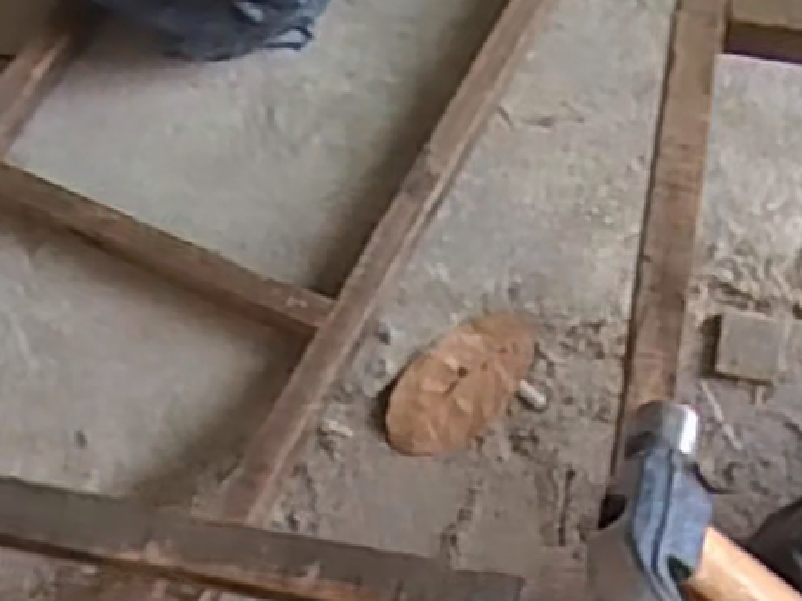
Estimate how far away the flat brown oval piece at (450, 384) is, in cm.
79.8
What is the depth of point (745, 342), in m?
0.804
